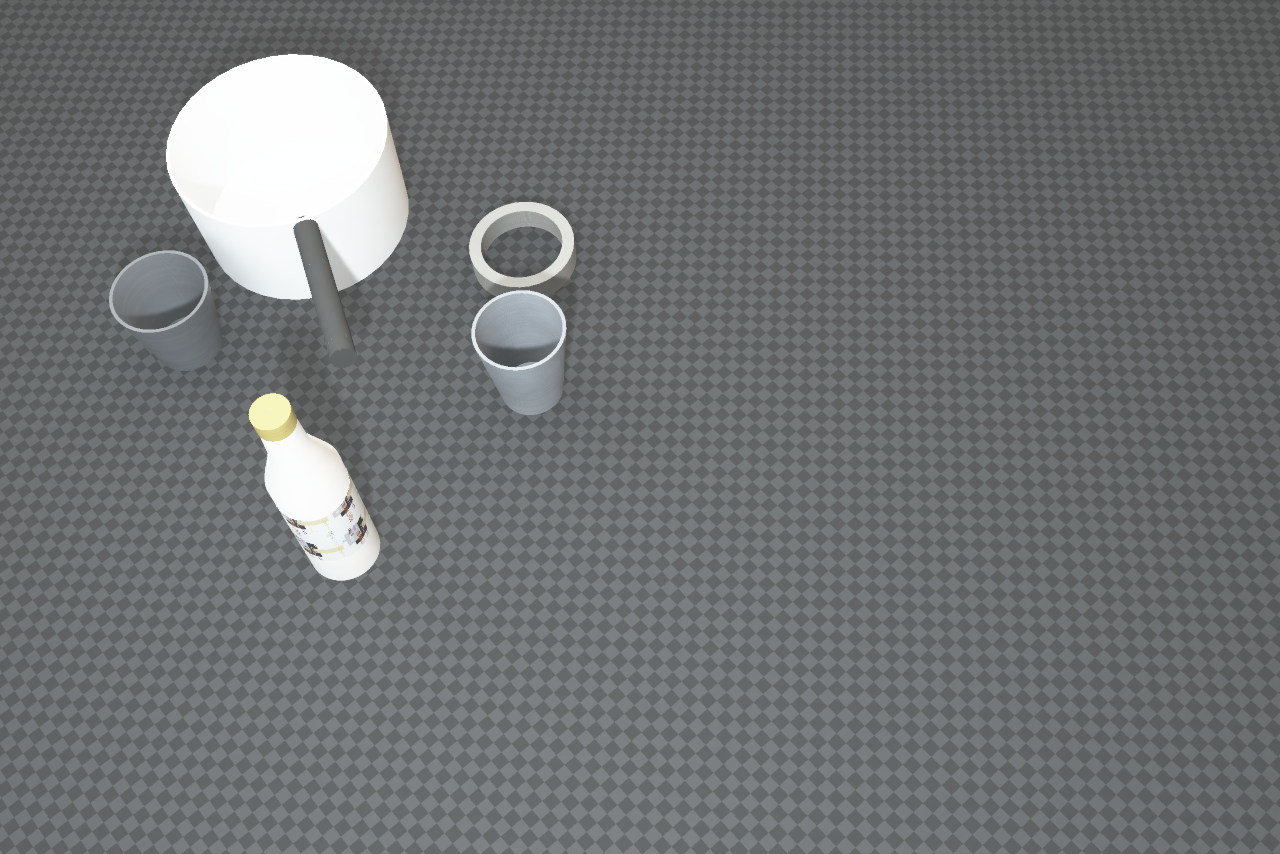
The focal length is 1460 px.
> So how far is the bottle at x=314, y=493 from the spot at x=546, y=277 in meters? No need to be exact. Leave out the unit.
0.3
> What's the camera's distance to the cup at x=166, y=302 in meters? No need to be exact. Leave out the unit.
1.3
> quick check: the pot at x=287, y=170 or the bottle at x=314, y=493 closer to cam?
bottle
> Is it more than 0.7 m from the camera to the spot at x=305, y=94? (Y/N)
Y
> From the camera's point of view, which is nearer: the spot at x=1144, y=239 or the spot at x=204, y=1?
spot at x=1144, y=239
> Depth estimate for the spot at x=288, y=186, please. [meters] No need to be exact. Leave out the unit.
1.4
> What is the depth value of the spot at x=863, y=851 in meters? No need to be exact. Leave out the unit.
1.1
